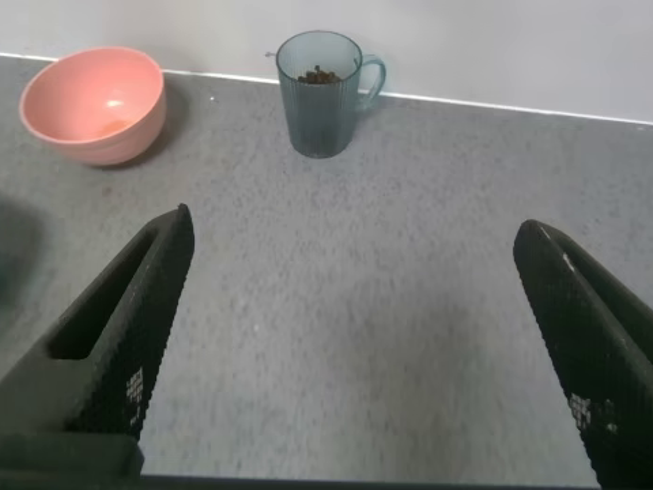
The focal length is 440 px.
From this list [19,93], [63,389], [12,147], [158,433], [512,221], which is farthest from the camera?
[19,93]

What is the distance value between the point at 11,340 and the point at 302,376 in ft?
0.88

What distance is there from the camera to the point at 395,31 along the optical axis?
19.47 inches

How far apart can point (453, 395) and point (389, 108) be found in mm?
350

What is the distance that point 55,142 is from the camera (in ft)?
1.37

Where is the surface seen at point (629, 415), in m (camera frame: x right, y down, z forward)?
(0.053, 0.030, 0.078)

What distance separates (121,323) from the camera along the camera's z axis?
0.08 m

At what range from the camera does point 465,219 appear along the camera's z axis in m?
0.47

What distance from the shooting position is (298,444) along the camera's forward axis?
1.144 feet

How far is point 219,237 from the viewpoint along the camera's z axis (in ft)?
1.48

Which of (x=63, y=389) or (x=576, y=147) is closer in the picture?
(x=63, y=389)

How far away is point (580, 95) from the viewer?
0.52 metres

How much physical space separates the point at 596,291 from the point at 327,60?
0.44 meters

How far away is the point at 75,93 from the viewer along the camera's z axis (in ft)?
1.63

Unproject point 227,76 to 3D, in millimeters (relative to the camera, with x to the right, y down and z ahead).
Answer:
(-130, -221, 579)

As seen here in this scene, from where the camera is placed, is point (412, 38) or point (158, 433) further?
point (412, 38)
